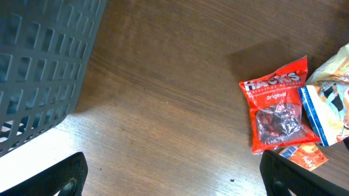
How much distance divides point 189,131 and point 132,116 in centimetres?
11.8

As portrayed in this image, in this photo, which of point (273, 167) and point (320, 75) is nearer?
point (273, 167)

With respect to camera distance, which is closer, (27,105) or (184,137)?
(27,105)

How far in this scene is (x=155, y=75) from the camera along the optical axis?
346 mm

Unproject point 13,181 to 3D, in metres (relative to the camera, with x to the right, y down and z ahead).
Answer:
(-0.349, 0.179, 0.380)

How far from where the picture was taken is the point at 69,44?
252 mm

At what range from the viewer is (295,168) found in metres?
0.07

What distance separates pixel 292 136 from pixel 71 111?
412 millimetres

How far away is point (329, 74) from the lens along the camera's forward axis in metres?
0.30

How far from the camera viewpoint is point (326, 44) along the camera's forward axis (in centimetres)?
32.6

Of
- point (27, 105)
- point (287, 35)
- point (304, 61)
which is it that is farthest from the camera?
point (287, 35)

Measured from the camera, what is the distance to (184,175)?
14.21 inches

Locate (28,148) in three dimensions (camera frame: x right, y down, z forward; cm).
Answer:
(-31.0, 10.6, 37.1)

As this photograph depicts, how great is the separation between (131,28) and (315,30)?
1.131 ft

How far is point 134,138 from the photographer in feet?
1.18

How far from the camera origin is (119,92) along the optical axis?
352mm

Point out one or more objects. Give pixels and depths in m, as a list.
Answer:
- grey basket (38,64): 0.205 m

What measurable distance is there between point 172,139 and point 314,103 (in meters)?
0.26
